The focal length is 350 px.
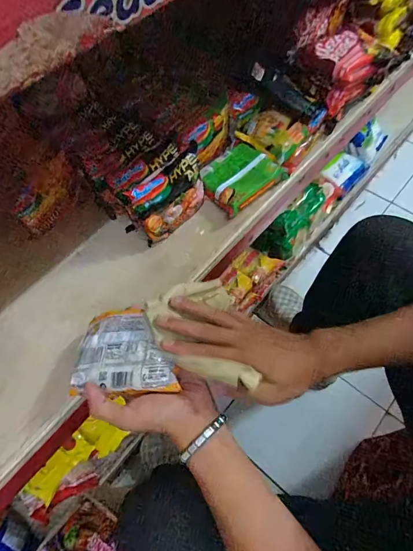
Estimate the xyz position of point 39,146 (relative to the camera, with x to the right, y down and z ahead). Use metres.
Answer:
(-0.265, -0.205, 0.559)

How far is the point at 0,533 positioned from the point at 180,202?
70.6cm

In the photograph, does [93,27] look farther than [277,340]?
No

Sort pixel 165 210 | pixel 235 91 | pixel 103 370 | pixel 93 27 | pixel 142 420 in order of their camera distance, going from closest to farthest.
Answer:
pixel 93 27
pixel 142 420
pixel 103 370
pixel 165 210
pixel 235 91

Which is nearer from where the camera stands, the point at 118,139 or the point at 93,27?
the point at 93,27

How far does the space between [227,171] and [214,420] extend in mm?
397

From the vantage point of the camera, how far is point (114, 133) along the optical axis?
22.67 inches

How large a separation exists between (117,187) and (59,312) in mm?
200

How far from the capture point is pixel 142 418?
1.137 ft

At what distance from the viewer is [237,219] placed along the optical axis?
1.863 ft

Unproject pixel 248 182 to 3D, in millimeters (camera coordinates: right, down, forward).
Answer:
(67, -150, 567)

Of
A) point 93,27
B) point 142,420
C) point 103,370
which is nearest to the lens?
point 93,27

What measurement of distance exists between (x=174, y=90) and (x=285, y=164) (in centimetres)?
22.6

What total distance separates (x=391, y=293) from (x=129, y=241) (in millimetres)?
453

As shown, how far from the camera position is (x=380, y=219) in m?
0.535

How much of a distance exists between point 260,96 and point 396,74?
0.370m

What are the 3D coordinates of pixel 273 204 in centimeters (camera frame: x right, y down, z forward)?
(11.4, -12.0, 59.6)

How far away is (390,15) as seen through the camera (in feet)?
2.006

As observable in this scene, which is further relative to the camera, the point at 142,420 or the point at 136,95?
the point at 136,95

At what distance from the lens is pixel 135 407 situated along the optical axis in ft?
1.151

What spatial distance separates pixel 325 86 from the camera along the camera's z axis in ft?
1.895

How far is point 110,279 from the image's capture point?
0.531 m

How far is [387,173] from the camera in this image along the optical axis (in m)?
1.330
